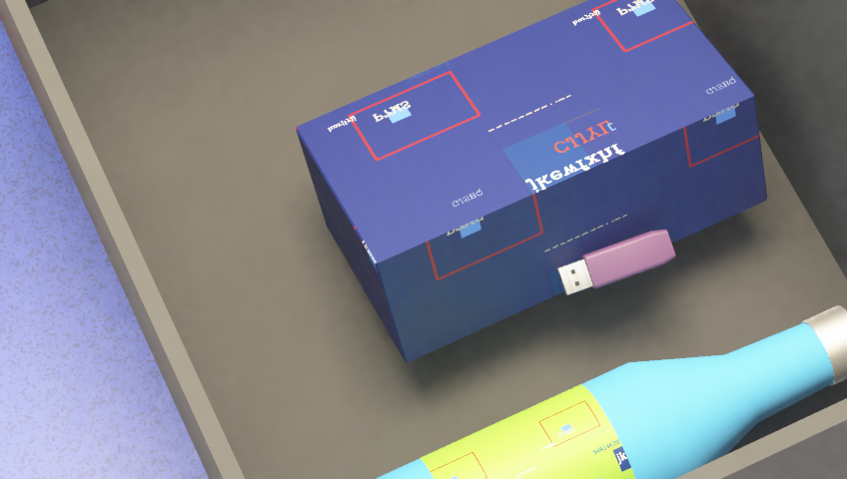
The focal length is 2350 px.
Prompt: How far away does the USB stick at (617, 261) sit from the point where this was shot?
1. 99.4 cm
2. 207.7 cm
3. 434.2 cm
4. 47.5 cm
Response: 1. 99.4 cm

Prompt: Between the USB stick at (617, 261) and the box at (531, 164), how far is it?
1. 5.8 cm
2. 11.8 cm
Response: 1. 5.8 cm

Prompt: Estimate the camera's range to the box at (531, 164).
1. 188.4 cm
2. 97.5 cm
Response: 2. 97.5 cm

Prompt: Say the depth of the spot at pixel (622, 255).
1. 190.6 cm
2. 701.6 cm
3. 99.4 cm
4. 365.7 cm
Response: 3. 99.4 cm

